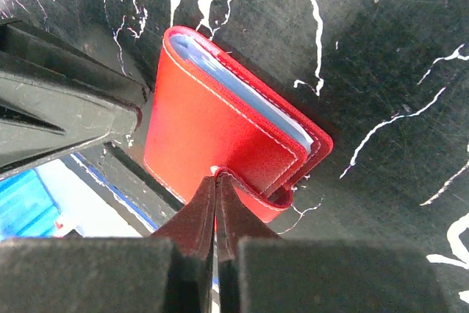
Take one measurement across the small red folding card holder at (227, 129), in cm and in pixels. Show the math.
Physical size ≈ 7.9 cm
Opposite edges: (155, 88), (292, 197)
Apparent size = sqrt((292 - 155)^2 + (197 - 88)^2) = 175 px
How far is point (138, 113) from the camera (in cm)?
14.8
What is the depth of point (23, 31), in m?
0.160
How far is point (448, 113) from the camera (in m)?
0.091
